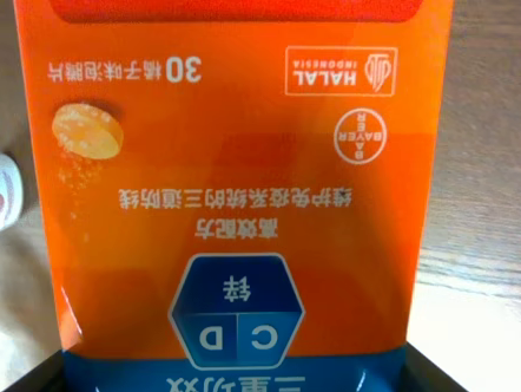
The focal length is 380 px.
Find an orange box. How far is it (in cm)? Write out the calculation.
Pixel: (236, 116)
Edges: (44, 212), (424, 212)
Span in pixels = 424 − 44 = 380 px
Actual span ≈ 6.6 cm
Depth = focal length × actual span / span in pixels = 380 × 6.6 / 380 = 6.6 cm
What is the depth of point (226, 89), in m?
0.061
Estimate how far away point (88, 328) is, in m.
0.068
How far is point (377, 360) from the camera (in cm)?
7.0
